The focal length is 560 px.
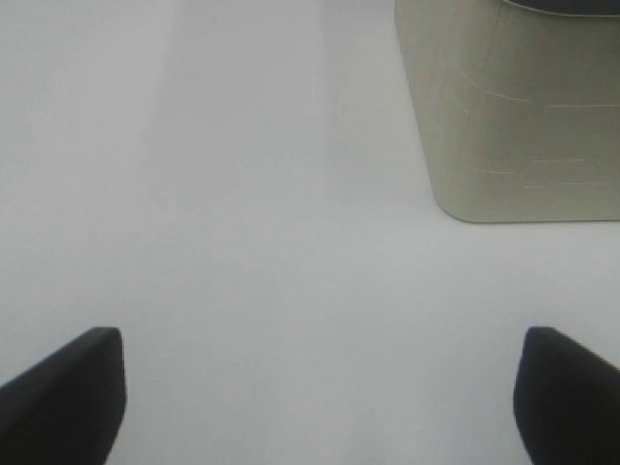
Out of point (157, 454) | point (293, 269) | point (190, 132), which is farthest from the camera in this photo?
point (190, 132)

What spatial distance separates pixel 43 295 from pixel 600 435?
38.5 centimetres

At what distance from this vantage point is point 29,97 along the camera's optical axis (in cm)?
52.9

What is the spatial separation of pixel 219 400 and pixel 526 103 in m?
0.263

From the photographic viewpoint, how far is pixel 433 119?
1.458 feet

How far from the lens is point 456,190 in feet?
1.394

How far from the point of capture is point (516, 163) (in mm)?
389

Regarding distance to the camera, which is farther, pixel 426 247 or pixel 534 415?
pixel 426 247

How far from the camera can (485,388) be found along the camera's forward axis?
0.361 metres

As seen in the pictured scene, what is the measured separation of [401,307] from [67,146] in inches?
12.39

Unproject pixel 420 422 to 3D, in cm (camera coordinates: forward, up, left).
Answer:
(34.6, -11.6, -6.7)

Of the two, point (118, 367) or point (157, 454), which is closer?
point (118, 367)

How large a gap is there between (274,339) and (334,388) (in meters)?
0.052

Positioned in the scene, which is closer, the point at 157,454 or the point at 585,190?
the point at 157,454

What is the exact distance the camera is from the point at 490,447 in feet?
1.109

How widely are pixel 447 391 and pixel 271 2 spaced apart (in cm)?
47.6

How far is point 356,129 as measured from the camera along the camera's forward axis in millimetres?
512

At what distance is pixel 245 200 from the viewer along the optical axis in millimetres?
457

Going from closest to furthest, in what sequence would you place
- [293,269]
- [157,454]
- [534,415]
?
[534,415] < [157,454] < [293,269]

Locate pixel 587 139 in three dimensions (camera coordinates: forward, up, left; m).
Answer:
(0.372, 0.062, -0.184)

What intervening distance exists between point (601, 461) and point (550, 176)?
344 millimetres

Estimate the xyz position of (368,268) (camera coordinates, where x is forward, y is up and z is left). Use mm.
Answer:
(416, -26, -43)

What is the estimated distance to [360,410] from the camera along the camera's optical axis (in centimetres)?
35.1
